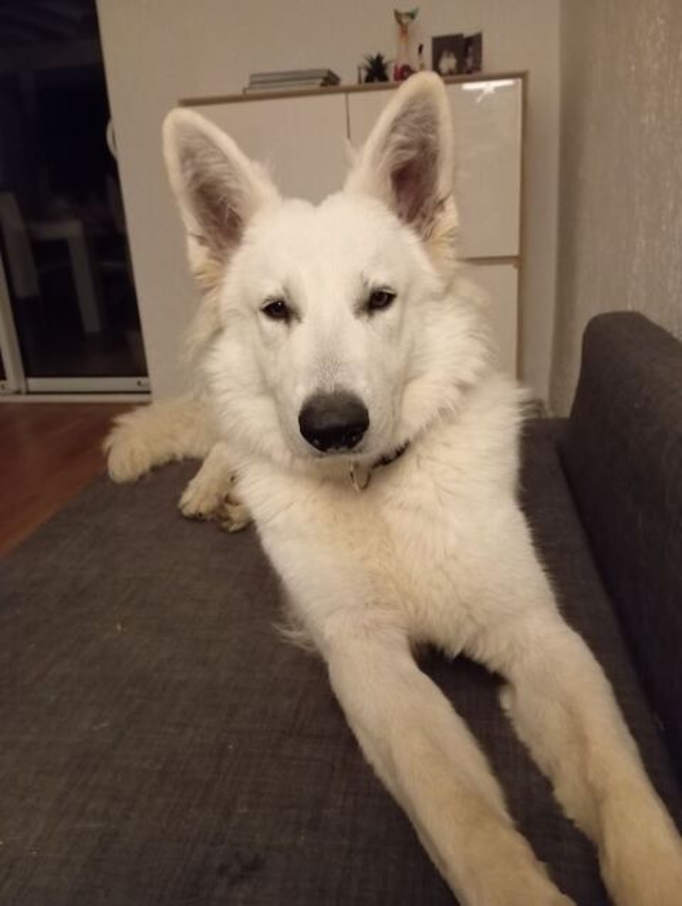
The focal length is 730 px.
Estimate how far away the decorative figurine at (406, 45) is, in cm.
267.2
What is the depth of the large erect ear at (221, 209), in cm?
57.5
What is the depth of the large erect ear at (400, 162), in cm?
57.5
